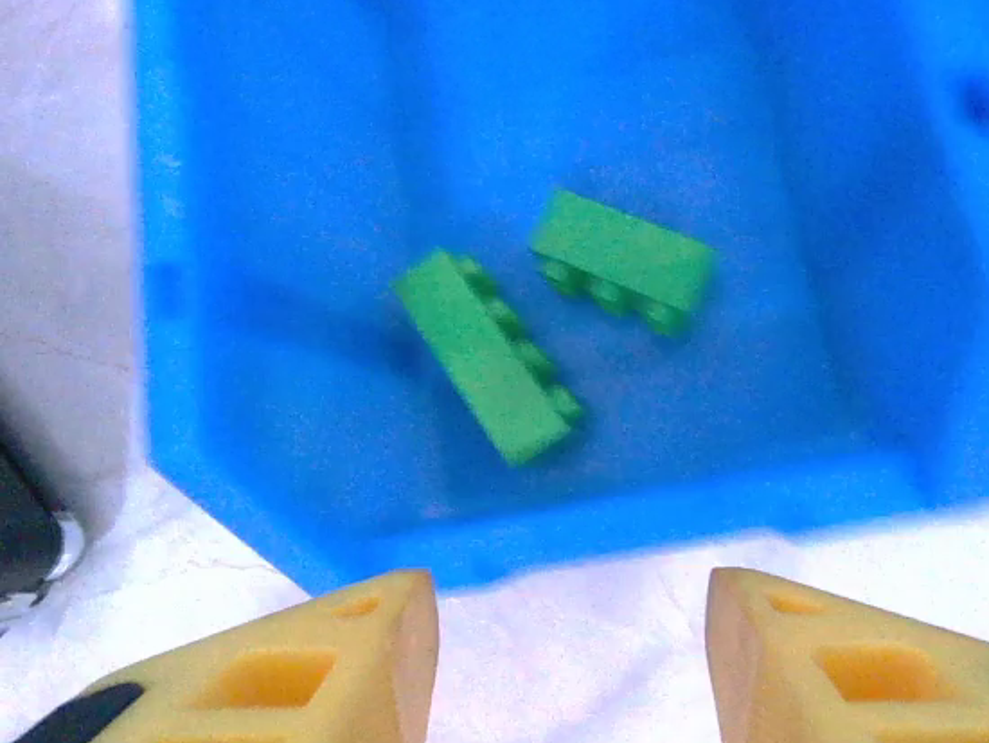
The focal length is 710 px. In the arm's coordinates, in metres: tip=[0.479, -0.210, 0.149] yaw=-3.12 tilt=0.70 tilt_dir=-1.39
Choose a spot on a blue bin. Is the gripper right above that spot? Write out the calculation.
Blue bin: at (529, 45)
Spot straight below the gripper: (610, 566)
Offset right in the picture ≈ -0.027 m
Offset up in the picture ≈ 0.168 m
Picture right, in the arm's axes = (cos(yaw), sin(yaw)) = (cos(-3.12), sin(-3.12)) = (-1.000, -0.022)
Picture up, in the arm's axes = (-sin(yaw), cos(yaw)) = (0.022, -1.000)
Move = offset right × picture right + offset up × picture up = -0.027 × (-1.000, -0.022) + 0.168 × (0.022, -1.000) = (0.031, -0.167) m
Target = tip + move = (0.479, -0.210) + (0.031, -0.167) = (0.510, -0.377) m
Length of the move = √(0.031² + (-0.167)²) = 0.170 m
Lined up (within 0.02 m)? 0.170 ≥ 0.02, so no
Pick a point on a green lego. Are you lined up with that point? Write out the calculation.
Green lego: at (500, 375)
Spot straight below the gripper: (610, 566)
Offset right in the picture ≈ -0.031 m
Offset up in the picture ≈ 0.048 m
Picture right, in the arm's axes = (cos(yaw), sin(yaw)) = (cos(-3.12), sin(-3.12)) = (-1.000, -0.022)
Picture up, in the arm's axes = (-sin(yaw), cos(yaw)) = (0.022, -1.000)
Move = offset right × picture right + offset up × picture up = -0.031 × (-1.000, -0.022) + 0.048 × (0.022, -1.000) = (0.032, -0.047) m
Target = tip + move = (0.479, -0.210) + (0.032, -0.047) = (0.511, -0.257) m
Length of the move = √(0.032² + (-0.047)²) = 0.057 m
Lined up (within 0.02 m)? 0.057 ≥ 0.02, so no
